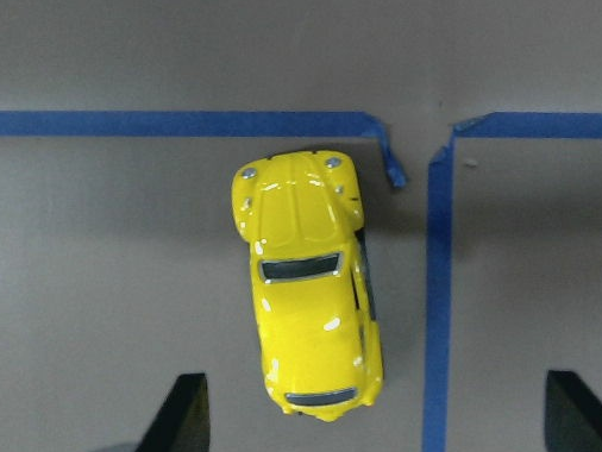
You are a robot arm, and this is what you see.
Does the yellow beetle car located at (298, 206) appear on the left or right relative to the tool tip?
left
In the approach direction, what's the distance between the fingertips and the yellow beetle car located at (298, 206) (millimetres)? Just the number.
43
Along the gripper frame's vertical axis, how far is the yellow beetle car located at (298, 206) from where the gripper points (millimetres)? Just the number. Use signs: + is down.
-44
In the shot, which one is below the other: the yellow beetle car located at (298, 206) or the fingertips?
the fingertips
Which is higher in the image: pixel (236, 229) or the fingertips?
pixel (236, 229)
